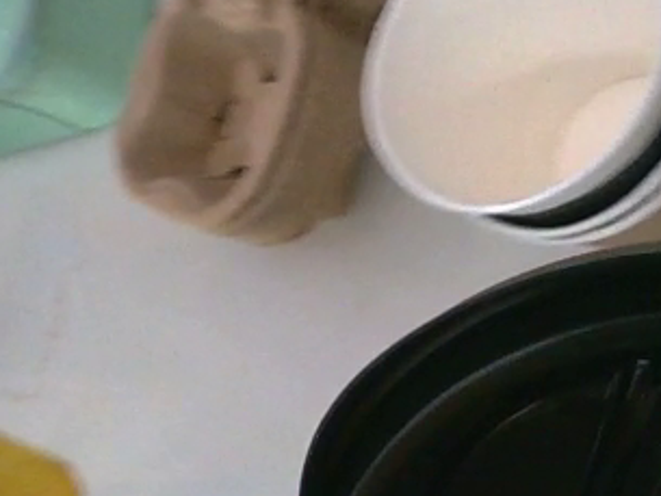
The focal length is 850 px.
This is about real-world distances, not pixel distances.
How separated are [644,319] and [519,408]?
1.8 centimetres

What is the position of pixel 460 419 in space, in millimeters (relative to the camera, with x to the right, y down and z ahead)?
(14, 19, 92)

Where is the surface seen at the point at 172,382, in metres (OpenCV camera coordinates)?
(-0.089, 0.076, 0.476)

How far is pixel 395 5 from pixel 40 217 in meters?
0.394

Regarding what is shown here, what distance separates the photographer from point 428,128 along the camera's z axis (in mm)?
257

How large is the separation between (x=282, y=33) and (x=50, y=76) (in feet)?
0.643

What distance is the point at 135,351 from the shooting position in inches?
19.62

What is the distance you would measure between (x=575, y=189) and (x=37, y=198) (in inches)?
17.89

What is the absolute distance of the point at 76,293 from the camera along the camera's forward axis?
0.542 meters

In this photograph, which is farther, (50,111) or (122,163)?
(50,111)

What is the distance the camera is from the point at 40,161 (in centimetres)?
59.3

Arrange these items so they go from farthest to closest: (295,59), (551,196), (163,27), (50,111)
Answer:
(50,111) → (163,27) → (295,59) → (551,196)

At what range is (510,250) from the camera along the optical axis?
36.7cm

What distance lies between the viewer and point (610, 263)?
8.3 centimetres

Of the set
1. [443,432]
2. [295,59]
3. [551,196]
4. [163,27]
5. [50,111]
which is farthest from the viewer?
[50,111]

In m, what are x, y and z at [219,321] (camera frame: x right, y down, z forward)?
(-0.060, 0.041, 0.462)

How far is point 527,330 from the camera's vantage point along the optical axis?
0.283 ft

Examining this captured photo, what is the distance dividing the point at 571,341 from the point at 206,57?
34.7 centimetres

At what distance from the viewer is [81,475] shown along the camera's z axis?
50.9cm

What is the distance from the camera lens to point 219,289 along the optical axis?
466 mm

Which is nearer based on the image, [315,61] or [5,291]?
[315,61]

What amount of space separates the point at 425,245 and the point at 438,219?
1.3 centimetres

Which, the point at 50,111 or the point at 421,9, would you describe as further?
the point at 50,111
